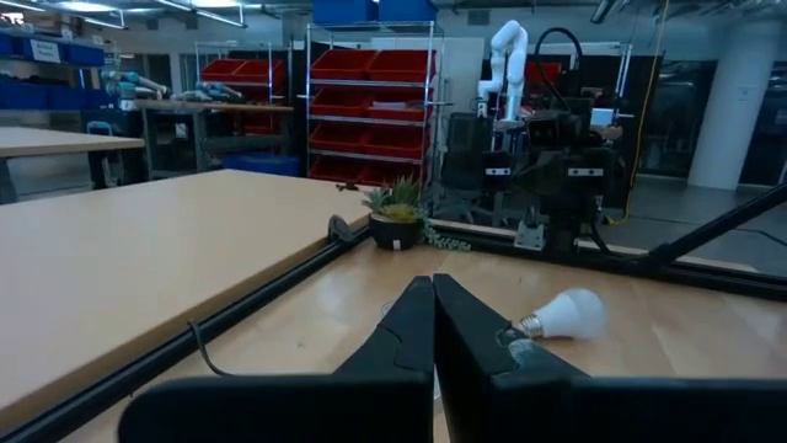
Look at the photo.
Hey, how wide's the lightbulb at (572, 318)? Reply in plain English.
That'd be about 0.051 m.
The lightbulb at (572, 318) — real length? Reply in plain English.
It's 0.082 m long.
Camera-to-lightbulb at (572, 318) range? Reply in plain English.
It's 0.453 m away.
